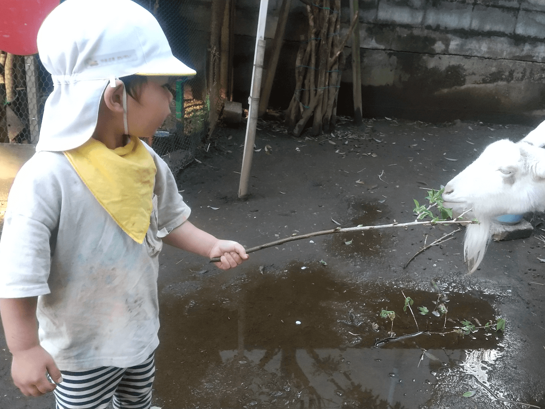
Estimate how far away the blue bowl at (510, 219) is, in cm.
491.0
